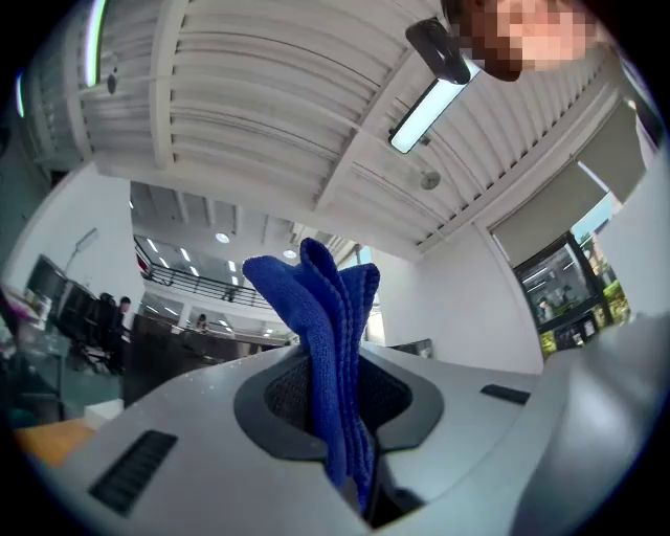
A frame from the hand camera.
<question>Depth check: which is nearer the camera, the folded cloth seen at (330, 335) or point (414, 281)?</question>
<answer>the folded cloth seen at (330, 335)</answer>
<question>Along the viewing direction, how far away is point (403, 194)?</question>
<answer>181.2 cm</answer>
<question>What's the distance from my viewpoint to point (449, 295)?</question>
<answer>202.8 cm</answer>
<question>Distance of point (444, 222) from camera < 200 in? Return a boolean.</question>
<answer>true</answer>
